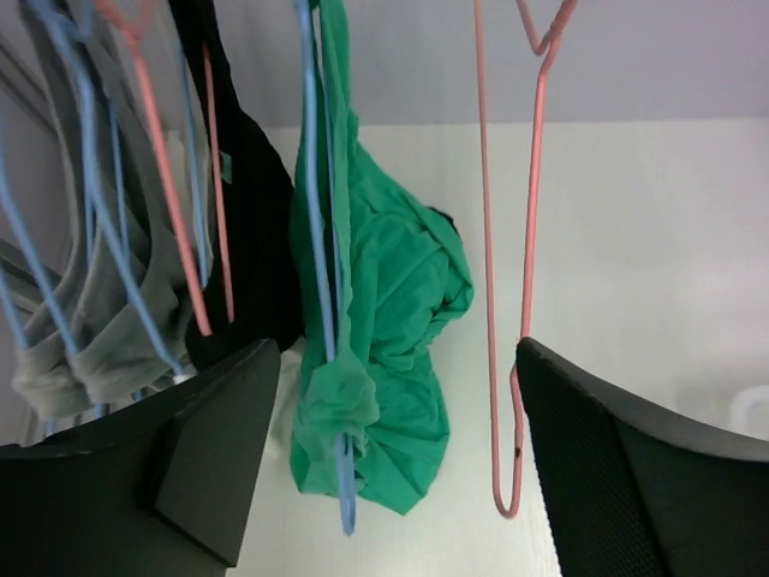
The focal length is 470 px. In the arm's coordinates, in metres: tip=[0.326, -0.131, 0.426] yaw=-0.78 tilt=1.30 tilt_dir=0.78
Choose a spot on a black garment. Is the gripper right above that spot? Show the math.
Black garment: at (257, 197)
Spot straight below the gripper: (380, 457)
Offset right in the image ≈ -0.110 m
Offset up in the image ≈ 0.192 m
Image right, in the arm's axes = (cos(yaw), sin(yaw)) = (cos(-0.78), sin(-0.78)) = (0.711, -0.703)
Image up, in the arm's axes = (-sin(yaw), cos(yaw)) = (0.703, 0.711)
Move = offset right * image right + offset up * image up = -0.110 * (0.711, -0.703) + 0.192 * (0.703, 0.711) = (0.057, 0.214) m
Goal = tip + move = (0.326, -0.131) + (0.057, 0.214) = (0.383, 0.083) m
Distance to move = sqrt(0.057^2 + 0.214^2) = 0.221 m
Lined up (within 0.02 m)? 0.221 >= 0.02, so no
